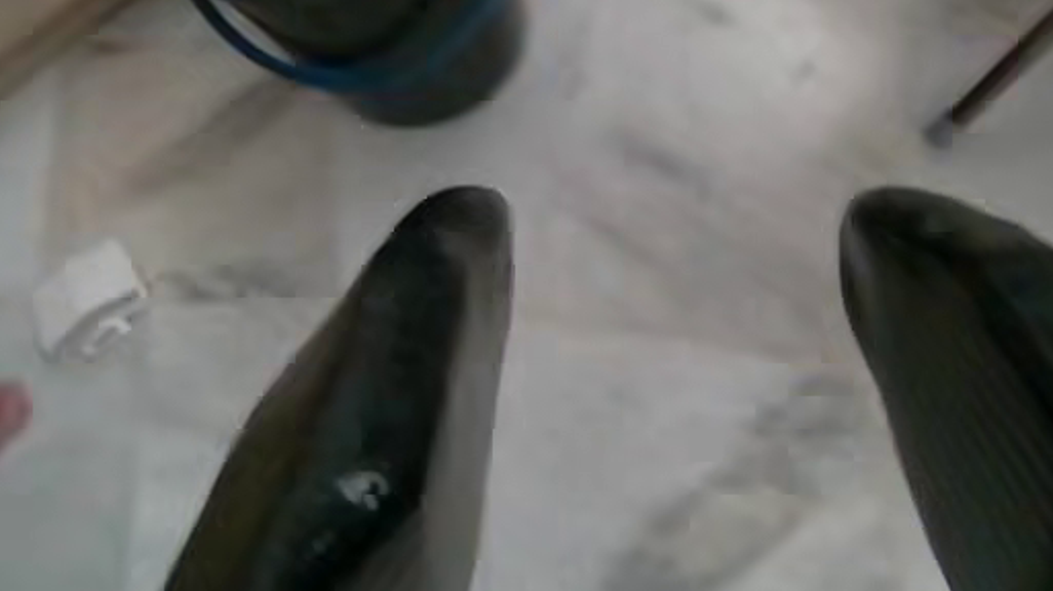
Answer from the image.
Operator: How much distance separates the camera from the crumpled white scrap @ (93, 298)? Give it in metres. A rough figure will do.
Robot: 0.80 metres.
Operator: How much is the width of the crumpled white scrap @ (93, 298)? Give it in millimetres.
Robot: 109 millimetres.
